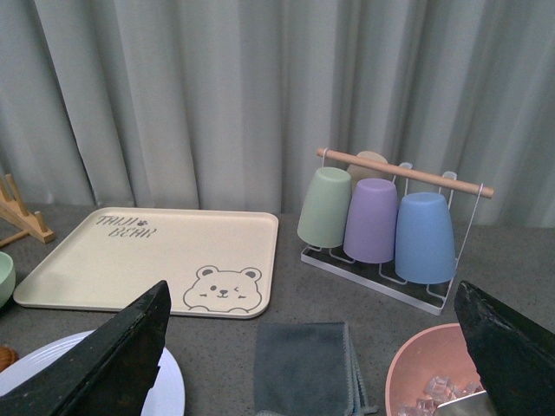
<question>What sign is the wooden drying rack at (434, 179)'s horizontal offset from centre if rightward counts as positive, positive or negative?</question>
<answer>Positive.</answer>
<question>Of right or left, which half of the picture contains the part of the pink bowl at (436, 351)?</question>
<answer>Right.</answer>
